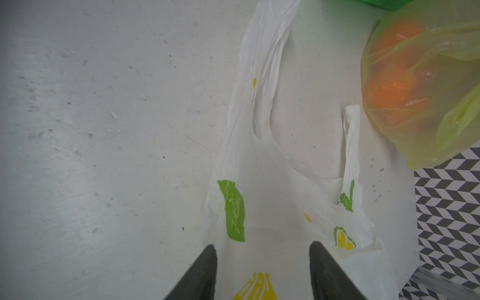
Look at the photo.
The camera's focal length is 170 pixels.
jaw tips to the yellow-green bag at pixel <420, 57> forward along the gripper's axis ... 19.8 cm.
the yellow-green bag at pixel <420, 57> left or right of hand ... Right.
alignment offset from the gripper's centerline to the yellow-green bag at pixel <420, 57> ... Right: 22.5 cm, up: 10.0 cm.
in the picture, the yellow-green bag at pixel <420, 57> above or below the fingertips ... Above.
